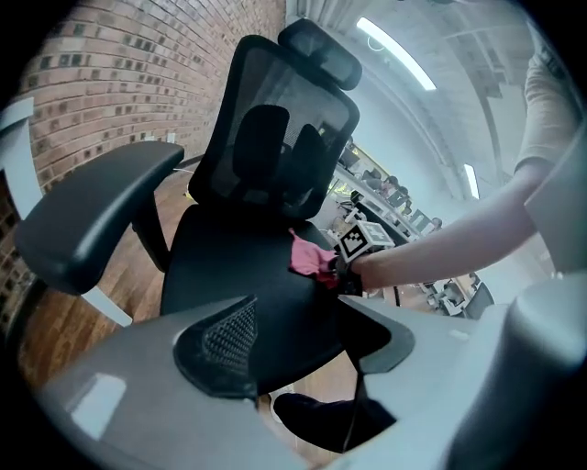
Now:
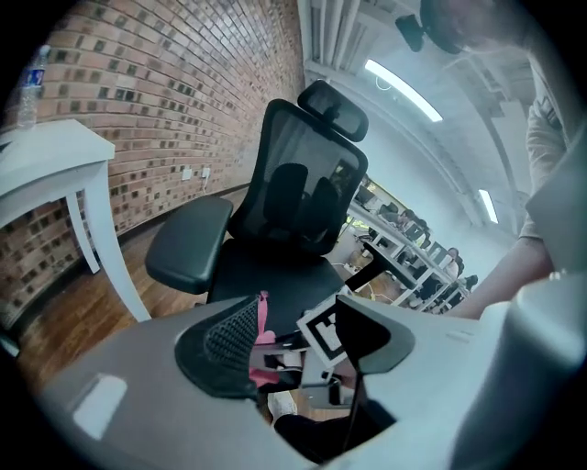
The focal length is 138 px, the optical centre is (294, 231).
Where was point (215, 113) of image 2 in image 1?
[180, 69]
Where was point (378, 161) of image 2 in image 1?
[363, 125]
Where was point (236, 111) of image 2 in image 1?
[204, 66]
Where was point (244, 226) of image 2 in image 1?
[211, 187]
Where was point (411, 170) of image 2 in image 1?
[396, 138]
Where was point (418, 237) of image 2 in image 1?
[401, 204]
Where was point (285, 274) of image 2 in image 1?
[265, 243]
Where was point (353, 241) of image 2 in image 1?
[335, 208]
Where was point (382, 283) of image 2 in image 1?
hidden
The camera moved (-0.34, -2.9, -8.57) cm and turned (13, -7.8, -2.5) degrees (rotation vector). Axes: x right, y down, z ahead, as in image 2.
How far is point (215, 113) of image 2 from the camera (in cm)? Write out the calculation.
In image 1: (180, 69)
Lens distortion: too large to triangulate
Depth by eye ≈ 83.0 cm
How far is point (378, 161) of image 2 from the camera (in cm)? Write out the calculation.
In image 1: (363, 125)
Lens distortion: too large to triangulate
Depth by eye ≈ 252.5 cm
